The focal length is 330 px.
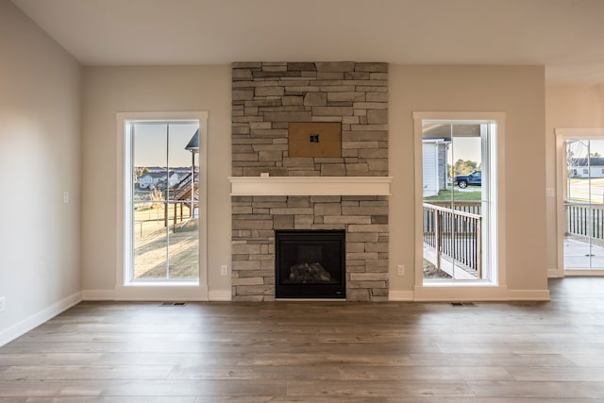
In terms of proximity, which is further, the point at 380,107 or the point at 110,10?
the point at 380,107

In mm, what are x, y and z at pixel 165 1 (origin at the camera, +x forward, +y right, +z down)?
(2594, -1073, -1574)

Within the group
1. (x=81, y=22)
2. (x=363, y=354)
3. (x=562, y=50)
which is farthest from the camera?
(x=562, y=50)

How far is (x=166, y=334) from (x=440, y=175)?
3.31m

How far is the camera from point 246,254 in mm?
3689

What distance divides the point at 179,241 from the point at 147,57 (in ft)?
6.70

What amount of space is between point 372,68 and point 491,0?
4.23ft

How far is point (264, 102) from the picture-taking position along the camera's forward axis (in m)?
3.68

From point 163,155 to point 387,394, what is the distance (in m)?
3.31

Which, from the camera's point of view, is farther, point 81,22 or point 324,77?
point 324,77

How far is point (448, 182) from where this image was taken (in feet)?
12.8

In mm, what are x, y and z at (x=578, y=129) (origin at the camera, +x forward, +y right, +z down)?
(4645, 3889, -1011)

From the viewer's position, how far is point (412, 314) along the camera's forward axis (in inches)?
128

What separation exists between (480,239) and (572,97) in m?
2.63

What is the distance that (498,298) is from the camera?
3693 mm

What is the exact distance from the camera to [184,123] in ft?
12.5

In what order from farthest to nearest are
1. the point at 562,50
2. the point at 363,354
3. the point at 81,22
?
the point at 562,50, the point at 81,22, the point at 363,354

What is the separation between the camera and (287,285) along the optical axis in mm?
3711

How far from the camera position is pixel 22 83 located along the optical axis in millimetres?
2826

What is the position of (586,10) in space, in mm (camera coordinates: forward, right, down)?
(2717, 2345, -1571)

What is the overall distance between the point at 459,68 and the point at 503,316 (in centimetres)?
269

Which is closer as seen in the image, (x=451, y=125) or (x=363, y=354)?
(x=363, y=354)

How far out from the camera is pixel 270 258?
369 cm
